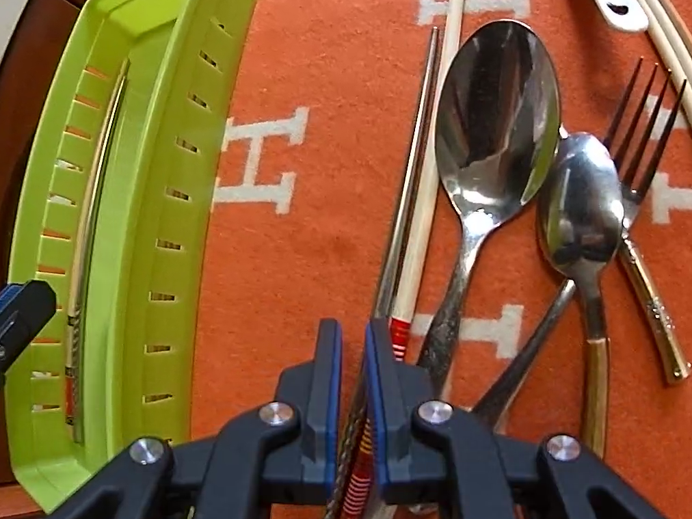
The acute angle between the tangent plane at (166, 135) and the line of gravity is 11 degrees.
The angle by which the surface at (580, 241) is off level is 20 degrees.
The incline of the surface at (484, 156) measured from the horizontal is 25 degrees.
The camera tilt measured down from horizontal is 65 degrees.
